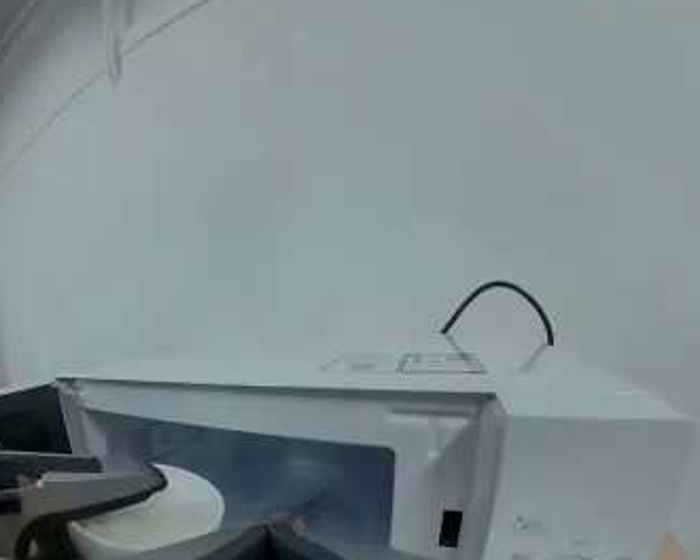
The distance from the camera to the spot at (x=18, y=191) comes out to 109.9 cm.
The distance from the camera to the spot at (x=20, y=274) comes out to 106.4 cm.
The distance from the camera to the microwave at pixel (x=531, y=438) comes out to 9.8 cm.
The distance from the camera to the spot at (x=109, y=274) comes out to 88.1 cm.
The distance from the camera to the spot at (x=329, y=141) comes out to 72.4 cm.
